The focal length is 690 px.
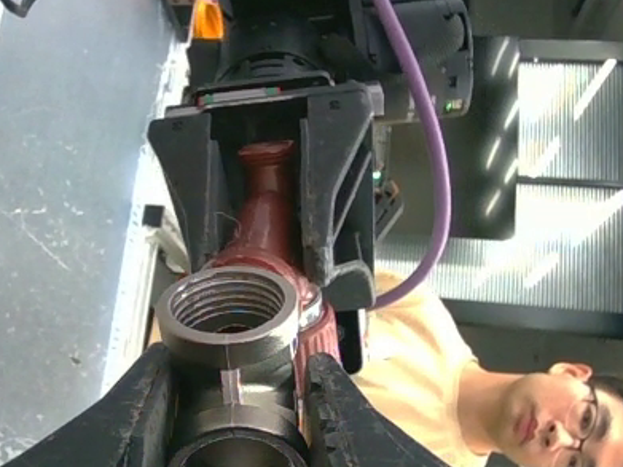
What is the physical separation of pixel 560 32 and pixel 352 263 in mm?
4898

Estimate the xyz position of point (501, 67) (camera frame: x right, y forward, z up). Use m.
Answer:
(1.097, 4.197, 0.969)

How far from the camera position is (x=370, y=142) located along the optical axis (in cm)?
24.5

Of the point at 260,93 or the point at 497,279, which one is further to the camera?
the point at 497,279

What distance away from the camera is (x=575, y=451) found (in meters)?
0.94

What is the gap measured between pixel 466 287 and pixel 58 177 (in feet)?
12.22

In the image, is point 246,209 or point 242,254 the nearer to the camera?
point 242,254

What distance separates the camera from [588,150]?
4123 millimetres

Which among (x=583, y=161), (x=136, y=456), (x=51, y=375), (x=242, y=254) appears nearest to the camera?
(x=136, y=456)

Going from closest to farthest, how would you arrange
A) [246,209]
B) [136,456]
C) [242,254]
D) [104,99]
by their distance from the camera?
[136,456] → [242,254] → [246,209] → [104,99]

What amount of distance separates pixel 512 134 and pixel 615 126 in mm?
572

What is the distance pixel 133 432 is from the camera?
8.3 cm

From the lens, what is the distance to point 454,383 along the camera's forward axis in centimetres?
106.6

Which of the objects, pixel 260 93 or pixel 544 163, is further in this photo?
pixel 544 163

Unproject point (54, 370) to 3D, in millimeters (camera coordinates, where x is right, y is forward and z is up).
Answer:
(-244, 627, -130)

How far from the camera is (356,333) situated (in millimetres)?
321

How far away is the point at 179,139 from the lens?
9.13 inches

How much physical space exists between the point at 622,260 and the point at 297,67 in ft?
13.49

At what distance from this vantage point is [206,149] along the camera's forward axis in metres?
0.23

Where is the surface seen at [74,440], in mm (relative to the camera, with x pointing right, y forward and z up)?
(-28, 78, -25)

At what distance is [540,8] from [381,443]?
16.709ft

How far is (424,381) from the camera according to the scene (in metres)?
1.04

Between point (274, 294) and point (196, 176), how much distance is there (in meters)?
0.09
